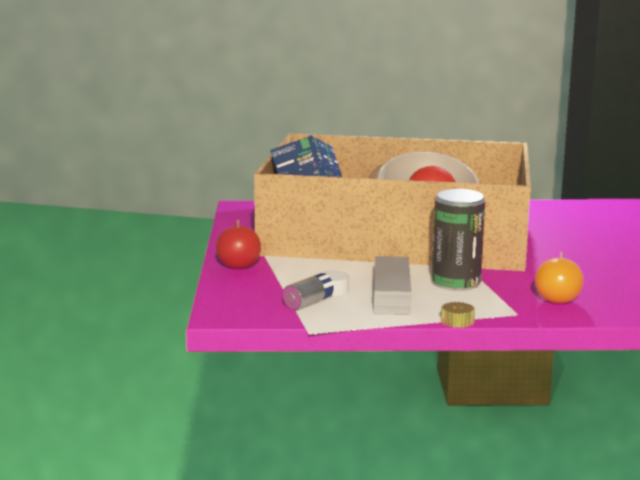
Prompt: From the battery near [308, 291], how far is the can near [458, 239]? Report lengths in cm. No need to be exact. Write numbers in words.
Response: Twenty-one centimetres

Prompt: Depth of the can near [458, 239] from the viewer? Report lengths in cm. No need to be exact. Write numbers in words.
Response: One hundred forty centimetres

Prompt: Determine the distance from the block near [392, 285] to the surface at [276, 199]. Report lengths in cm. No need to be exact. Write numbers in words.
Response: Twenty-five centimetres

